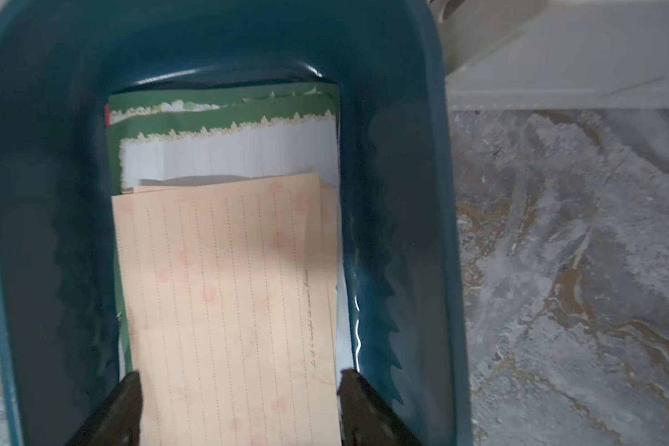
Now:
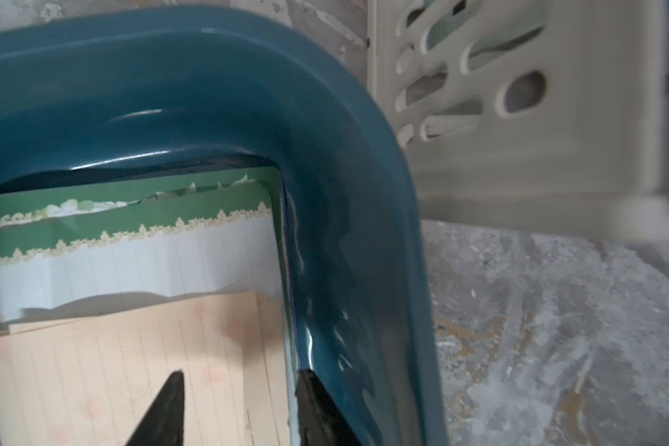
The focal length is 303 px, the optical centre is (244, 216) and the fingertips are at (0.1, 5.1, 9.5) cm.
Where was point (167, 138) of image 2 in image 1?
[253, 52]
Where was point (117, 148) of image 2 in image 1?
[214, 59]
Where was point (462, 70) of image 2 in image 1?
out of view
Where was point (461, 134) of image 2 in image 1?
[466, 0]
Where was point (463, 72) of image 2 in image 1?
out of view
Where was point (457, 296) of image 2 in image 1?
[469, 181]
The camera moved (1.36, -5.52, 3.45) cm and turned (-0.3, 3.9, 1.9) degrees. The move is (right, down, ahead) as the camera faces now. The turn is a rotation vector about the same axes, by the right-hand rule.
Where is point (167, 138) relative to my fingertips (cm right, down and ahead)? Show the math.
Same point in image 1: (253, 52)
Lens distortion: small, but non-square pixels can throw off triangulation
Estimated depth ≈ 12.1 cm
Right of the camera ≈ -3.1 cm
Down from the camera ≈ -2.9 cm
From the fingertips = (right, down, depth) - fingertips = (-3.1, -2.9, 12.1) - (0.1, 5.1, 9.5) = (-3.2, -8.0, 2.6) cm
Between the fingers? no
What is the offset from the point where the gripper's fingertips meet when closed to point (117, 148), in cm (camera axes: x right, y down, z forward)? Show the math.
Same point in image 1: (214, 59)
Lens distortion: small, but non-square pixels can throw off triangulation
Estimated depth ≈ 12.1 cm
Right of the camera ≈ -5.1 cm
Down from the camera ≈ -2.5 cm
From the fingertips = (right, down, depth) - fingertips = (-5.1, -2.5, 12.1) - (0.1, 5.1, 9.5) = (-5.2, -7.6, 2.6) cm
Between the fingers? no
